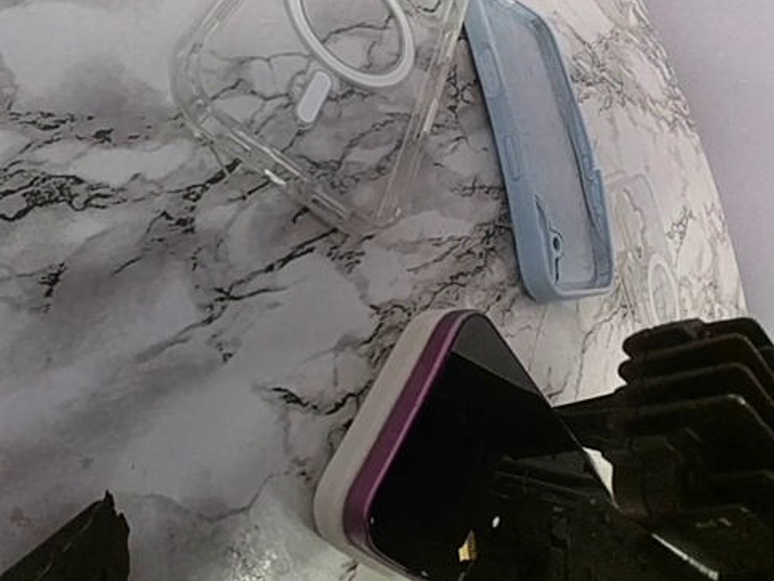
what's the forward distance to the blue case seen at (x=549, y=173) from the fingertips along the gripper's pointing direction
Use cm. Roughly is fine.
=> 16 centimetres
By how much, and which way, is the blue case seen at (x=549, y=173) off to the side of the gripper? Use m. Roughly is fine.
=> 0.09 metres right
